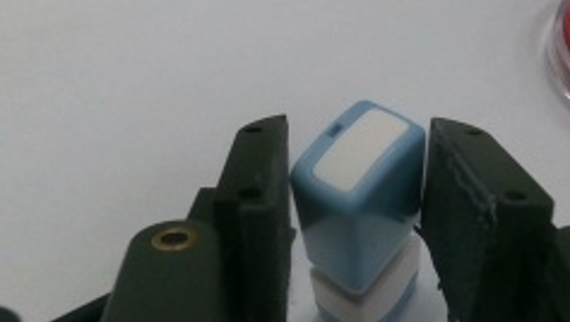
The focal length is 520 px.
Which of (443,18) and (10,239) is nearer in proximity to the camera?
(10,239)

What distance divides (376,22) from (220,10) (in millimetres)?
60

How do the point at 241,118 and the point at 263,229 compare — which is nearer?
the point at 263,229

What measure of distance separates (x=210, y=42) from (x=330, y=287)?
0.122 meters

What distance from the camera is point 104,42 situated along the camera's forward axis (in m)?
0.204

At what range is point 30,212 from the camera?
0.159m

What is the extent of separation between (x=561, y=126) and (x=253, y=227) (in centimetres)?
12.3

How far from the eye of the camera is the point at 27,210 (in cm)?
15.9

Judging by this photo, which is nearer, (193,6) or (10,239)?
(10,239)

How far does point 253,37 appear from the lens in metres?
0.196

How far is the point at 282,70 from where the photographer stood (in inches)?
7.25

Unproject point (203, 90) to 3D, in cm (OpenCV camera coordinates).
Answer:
(-2.7, -2.4, 18.2)

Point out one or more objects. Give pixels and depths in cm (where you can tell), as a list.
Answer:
- white counter (54, 104): 18.7 cm
- small blue-and-white plastic stamp block (359, 217)

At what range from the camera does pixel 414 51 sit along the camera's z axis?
0.183 meters

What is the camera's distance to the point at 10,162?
0.172 meters

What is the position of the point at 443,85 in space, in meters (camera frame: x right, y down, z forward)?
(0.052, -0.025, 0.172)

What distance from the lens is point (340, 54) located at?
186mm

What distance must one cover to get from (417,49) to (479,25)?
2.6cm
